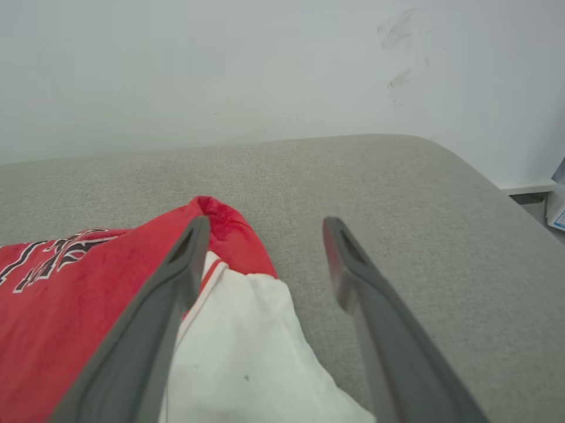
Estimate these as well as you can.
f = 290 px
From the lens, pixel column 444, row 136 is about 67 cm away.
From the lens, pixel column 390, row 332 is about 7 cm away.
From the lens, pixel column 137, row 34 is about 46 cm away.
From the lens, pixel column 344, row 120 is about 61 cm away.
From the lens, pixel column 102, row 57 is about 47 cm away.
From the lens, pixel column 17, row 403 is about 14 cm away.
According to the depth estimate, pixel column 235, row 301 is 17 cm from the camera.
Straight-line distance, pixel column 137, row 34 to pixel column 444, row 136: 66 cm.
